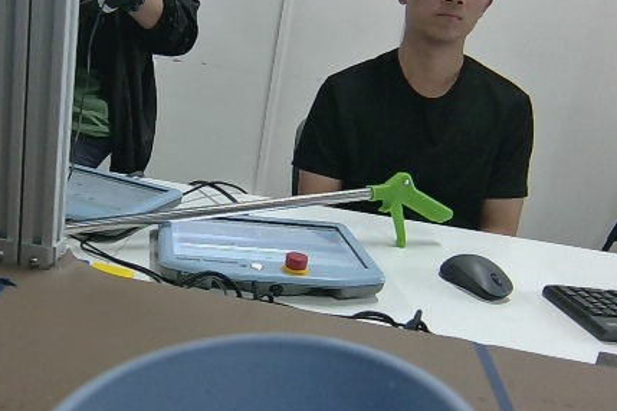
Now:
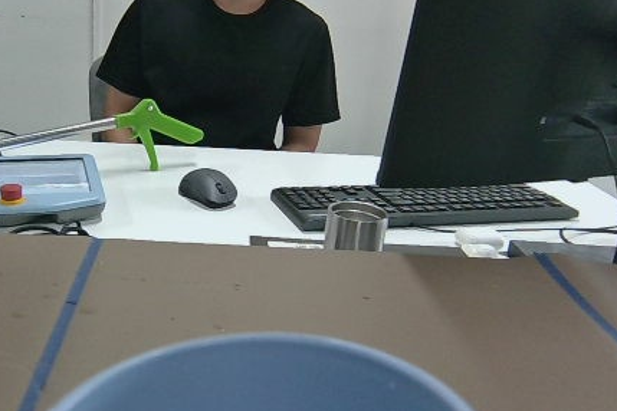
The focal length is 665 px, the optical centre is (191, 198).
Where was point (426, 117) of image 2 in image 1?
out of view
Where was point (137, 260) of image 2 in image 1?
[542, 378]
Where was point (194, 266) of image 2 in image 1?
[610, 394]
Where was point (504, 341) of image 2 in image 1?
out of view
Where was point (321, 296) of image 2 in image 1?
out of view
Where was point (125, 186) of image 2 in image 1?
[382, 261]
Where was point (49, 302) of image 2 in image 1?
out of view
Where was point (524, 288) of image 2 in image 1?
out of view
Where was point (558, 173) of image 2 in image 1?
out of view
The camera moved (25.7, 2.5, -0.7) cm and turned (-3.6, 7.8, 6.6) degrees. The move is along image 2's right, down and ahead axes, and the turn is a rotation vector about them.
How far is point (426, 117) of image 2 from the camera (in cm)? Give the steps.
Match in image 1: out of view, so can't triangulate
Depth by eye ~ 63.6 cm
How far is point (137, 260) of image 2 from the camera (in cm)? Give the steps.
Match in image 1: (542, 378)
Lens distortion: small
Without the rotation = (542, 378) rotated by (3.6, -7.8, -6.6) degrees = (444, 291)
Parallax in x = 444 - 137 = 307 px
Pixels from centre = 444 - 191 = 253 px
Depth = (focal length * move right - pixels from centre * move ahead) / parallax = (665 * 25.7 - 253 * (-0.7)) / 307 = (17090.5 - (-177.1)) / 307 = 17267.6 / 307 = 56.2 cm
